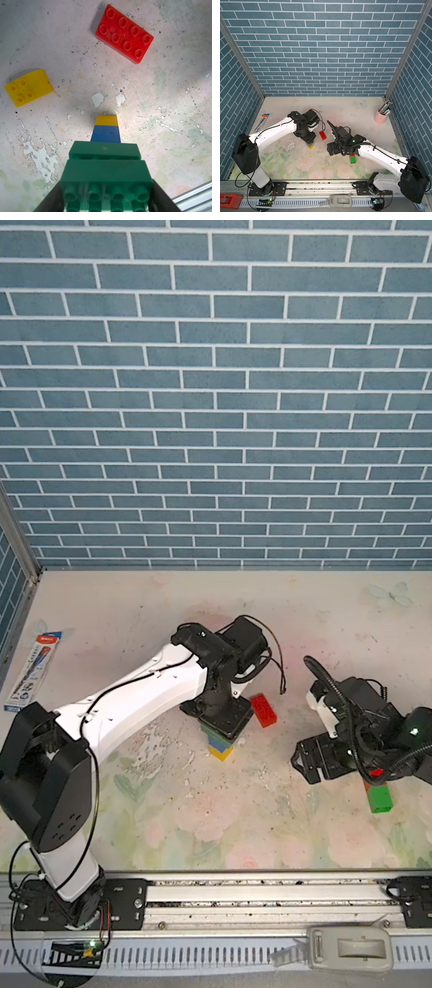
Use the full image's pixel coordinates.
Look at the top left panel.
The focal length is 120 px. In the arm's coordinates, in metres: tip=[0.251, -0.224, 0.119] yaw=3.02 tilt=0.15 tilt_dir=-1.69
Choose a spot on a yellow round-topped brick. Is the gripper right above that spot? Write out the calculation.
Yellow round-topped brick: at (28, 87)
Where the gripper would land: (106, 124)
Gap right in the image: about -0.105 m
Gap up in the image: about 0.059 m
Image right, in the arm's axes = (cos(yaw), sin(yaw)) = (cos(3.02), sin(3.02)) = (-0.993, 0.121)
Image up, in the arm's axes = (-sin(yaw), cos(yaw)) = (-0.121, -0.993)
Move = gap right * image right + gap up * image up = -0.105 * (-0.993, 0.121) + 0.059 * (-0.121, -0.993) = (0.097, -0.071) m
New position = tip + move = (0.251, -0.224) + (0.097, -0.071) = (0.348, -0.295) m
Distance to move = sqrt(0.097^2 + (-0.071)^2) = 0.120 m
Lined up (within 0.02 m)? 0.120 >= 0.02, so no
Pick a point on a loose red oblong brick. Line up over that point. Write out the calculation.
Loose red oblong brick: at (124, 34)
Where the gripper would land: (106, 124)
Gap right in the image: about 0.022 m
Gap up in the image: about 0.118 m
Image right, in the arm's axes = (cos(yaw), sin(yaw)) = (cos(3.02), sin(3.02)) = (-0.993, 0.121)
Image up, in the arm's axes = (-sin(yaw), cos(yaw)) = (-0.121, -0.993)
Move = gap right * image right + gap up * image up = 0.022 * (-0.993, 0.121) + 0.118 * (-0.121, -0.993) = (-0.036, -0.115) m
New position = tip + move = (0.251, -0.224) + (-0.036, -0.115) = (0.215, -0.339) m
Distance to move = sqrt((-0.036)^2 + (-0.115)^2) = 0.121 m
Lined up to begin with (within 0.02 m)? 0.121 >= 0.02, so no
